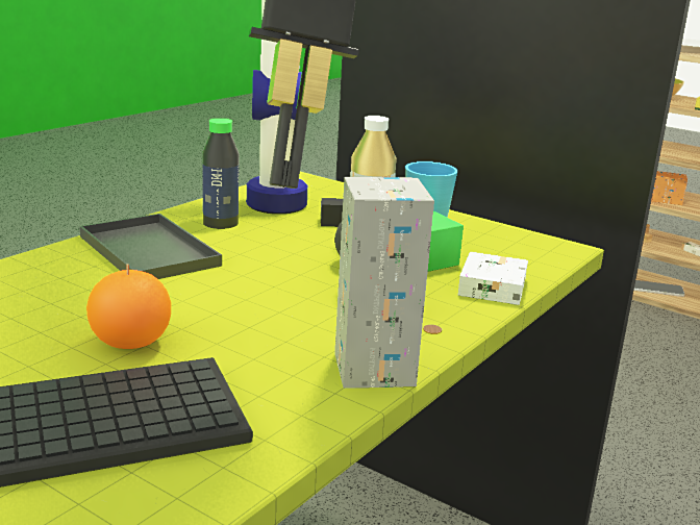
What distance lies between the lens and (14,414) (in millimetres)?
695

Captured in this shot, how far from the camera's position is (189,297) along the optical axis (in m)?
0.957

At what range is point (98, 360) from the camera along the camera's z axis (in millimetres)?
812

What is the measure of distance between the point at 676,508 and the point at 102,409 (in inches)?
52.95

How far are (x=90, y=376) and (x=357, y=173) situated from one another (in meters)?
0.471

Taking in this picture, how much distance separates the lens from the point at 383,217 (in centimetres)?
73.1

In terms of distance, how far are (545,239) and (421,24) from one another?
0.438 meters

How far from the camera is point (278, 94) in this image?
0.734 metres

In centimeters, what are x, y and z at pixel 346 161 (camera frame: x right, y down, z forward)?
(-0.7, -18.5, 156.8)

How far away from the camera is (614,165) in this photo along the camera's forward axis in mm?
1279

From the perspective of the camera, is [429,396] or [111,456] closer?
[111,456]

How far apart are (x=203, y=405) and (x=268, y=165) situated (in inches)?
22.71

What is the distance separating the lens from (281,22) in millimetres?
729

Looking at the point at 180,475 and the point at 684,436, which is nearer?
the point at 180,475

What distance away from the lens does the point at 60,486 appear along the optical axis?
634 mm

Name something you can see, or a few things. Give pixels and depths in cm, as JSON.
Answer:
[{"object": "tray", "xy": [150, 246], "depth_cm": 108.6}, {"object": "bottle", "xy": [220, 177], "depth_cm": 114.1}, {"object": "box", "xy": [493, 278], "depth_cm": 98.9}, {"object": "keyboard", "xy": [54, 429], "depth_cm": 67.3}]

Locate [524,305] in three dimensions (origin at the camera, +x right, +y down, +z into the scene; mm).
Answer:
(202, 50, 987)
